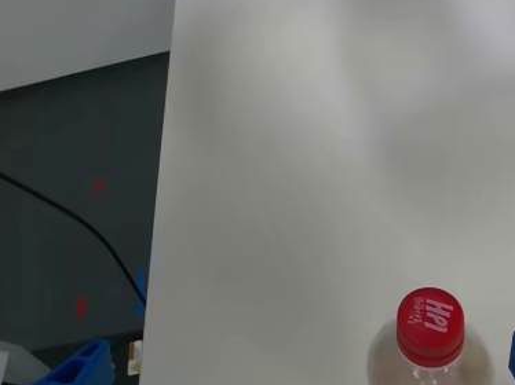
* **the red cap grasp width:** 0.029 m
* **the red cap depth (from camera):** 0.239 m
